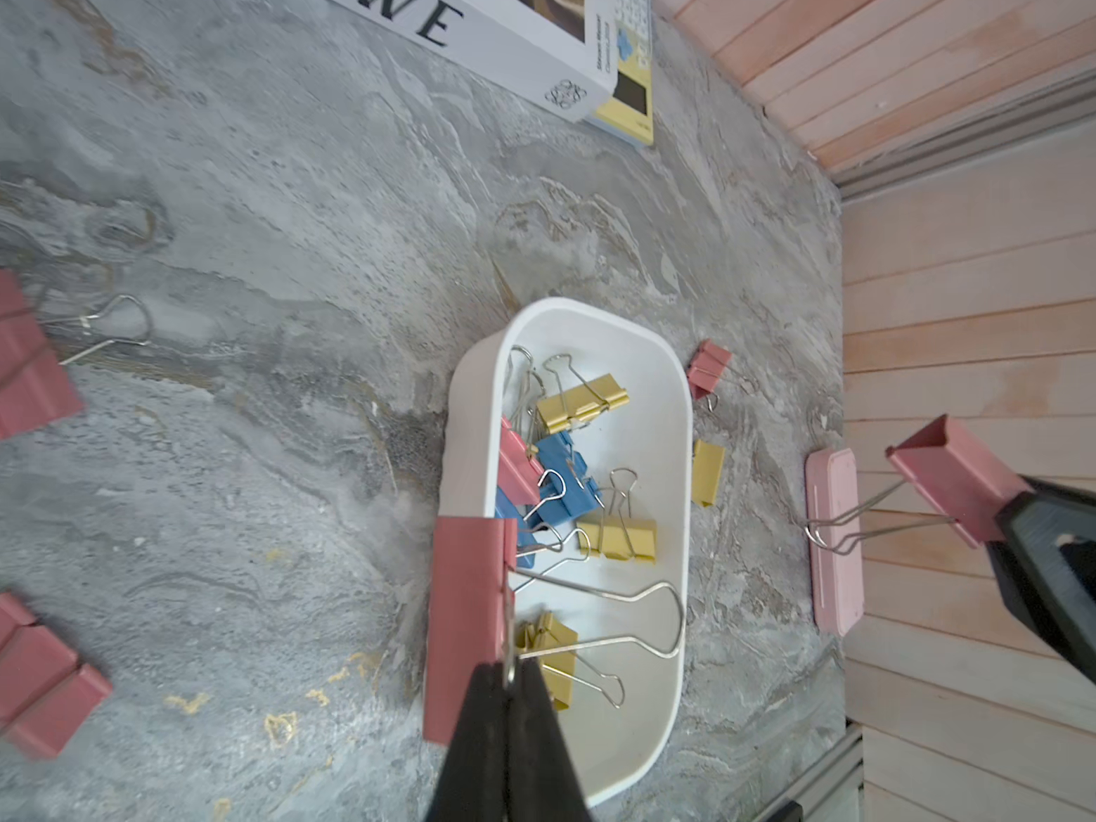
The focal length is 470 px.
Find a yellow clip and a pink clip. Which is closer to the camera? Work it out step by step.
Yellow clip: at (707, 468), depth ≈ 40.9 cm
Pink clip: at (941, 460), depth ≈ 18.4 cm
Depths: 18.4 < 40.9
Closer: pink clip
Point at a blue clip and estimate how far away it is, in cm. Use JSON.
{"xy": [557, 454], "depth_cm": 29.7}
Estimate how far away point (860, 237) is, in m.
0.680
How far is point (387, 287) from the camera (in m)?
0.253
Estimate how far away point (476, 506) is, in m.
0.215
